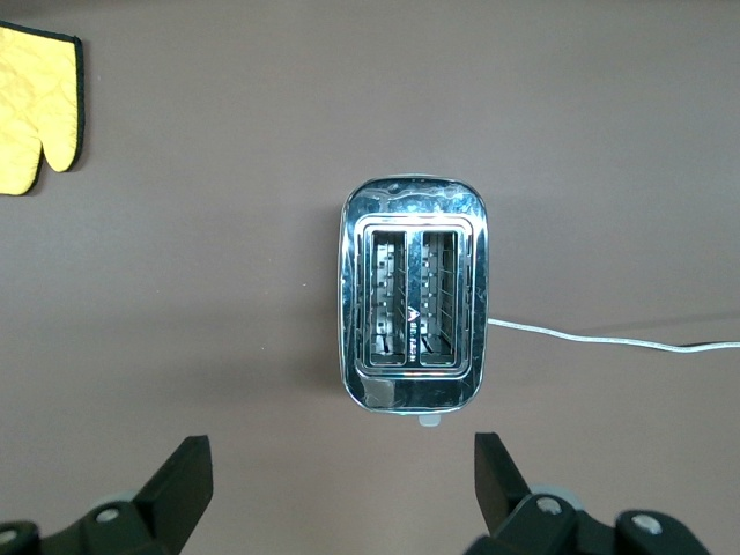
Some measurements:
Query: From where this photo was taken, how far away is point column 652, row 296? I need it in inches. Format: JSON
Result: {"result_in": 25.2}
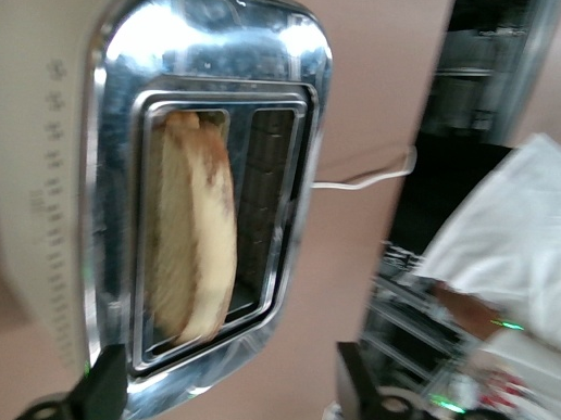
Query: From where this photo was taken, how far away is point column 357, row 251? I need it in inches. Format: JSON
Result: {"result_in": 30.2}
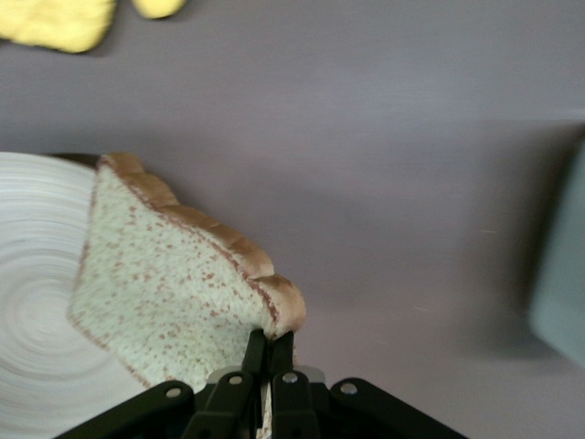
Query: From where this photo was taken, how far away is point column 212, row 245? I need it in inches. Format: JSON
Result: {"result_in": 5.9}
